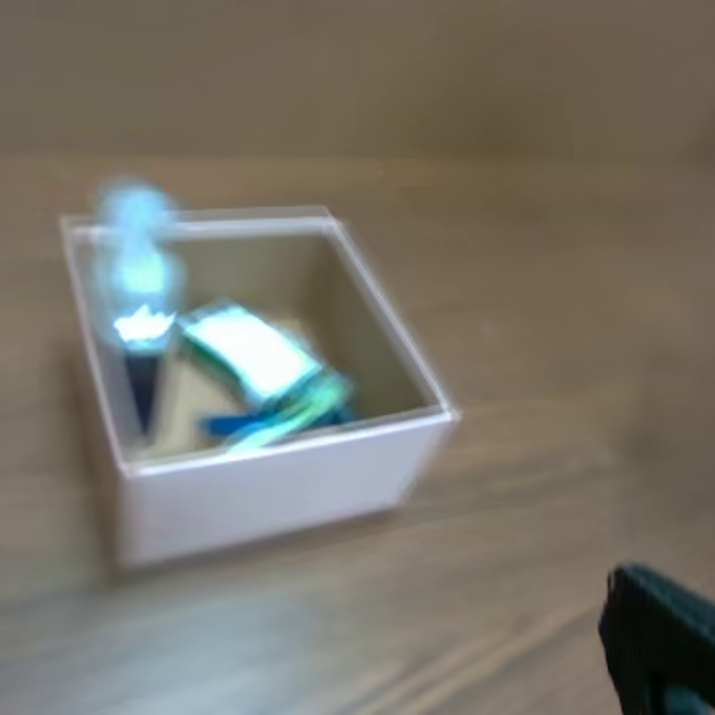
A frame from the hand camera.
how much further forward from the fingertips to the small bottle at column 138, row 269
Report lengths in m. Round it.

0.25 m

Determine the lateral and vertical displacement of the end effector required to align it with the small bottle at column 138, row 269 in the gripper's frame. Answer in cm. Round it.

Left 8 cm and down 3 cm

